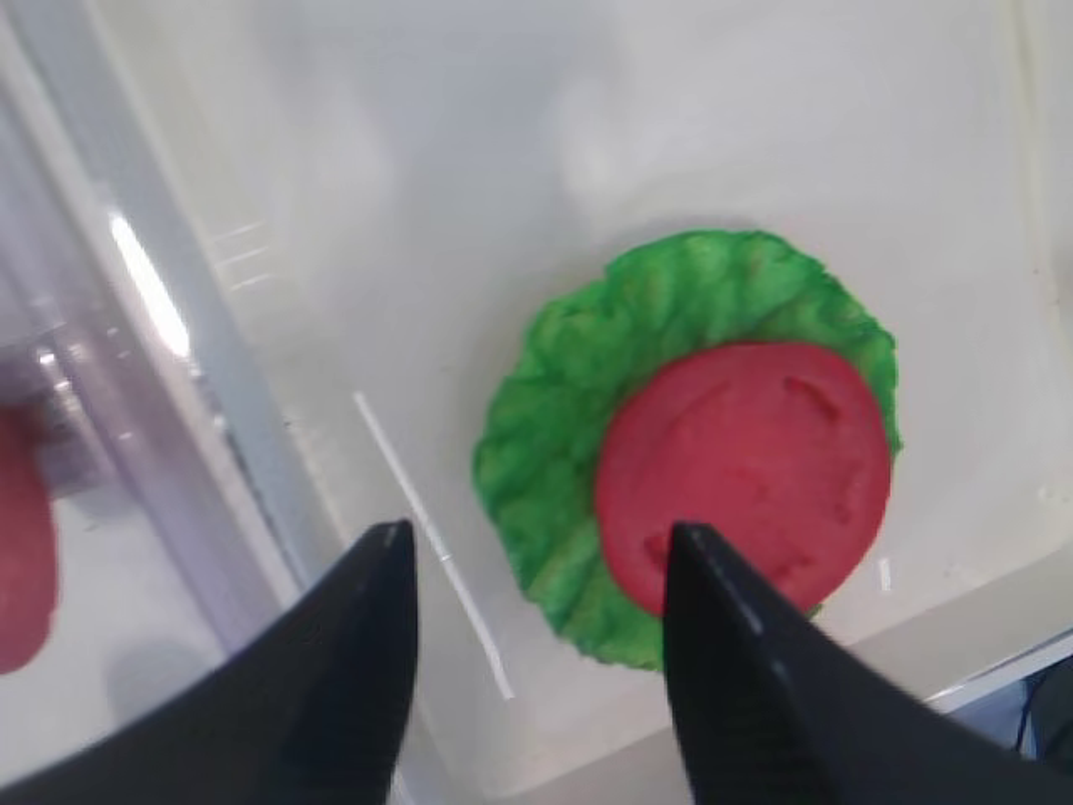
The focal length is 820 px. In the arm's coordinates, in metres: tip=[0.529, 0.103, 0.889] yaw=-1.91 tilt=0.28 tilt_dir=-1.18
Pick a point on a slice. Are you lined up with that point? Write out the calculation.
Slice: pixel (755, 440)
Spot straight below the gripper: (456, 399)
Error right in the image ≈ 0.073 m
Error up in the image ≈ -0.008 m
Image right, in the arm's axes = (cos(yaw), sin(yaw)) = (cos(-1.91), sin(-1.91)) = (-0.333, -0.943)
Image up, in the arm's axes = (-sin(yaw), cos(yaw)) = (0.943, -0.333)
Move = error right · image right + error up · image up = 0.073 · (-0.333, -0.943) + (-0.008) · (0.943, -0.333) = (-0.032, -0.066) m
Goal = tip + move = (0.529, 0.103) + (-0.032, -0.066) = (0.497, 0.037) m
Length of the move = √((-0.032)² + (-0.066)²) = 0.073 m
Lined up (within 0.02 m)? 0.073 ≥ 0.02, so no
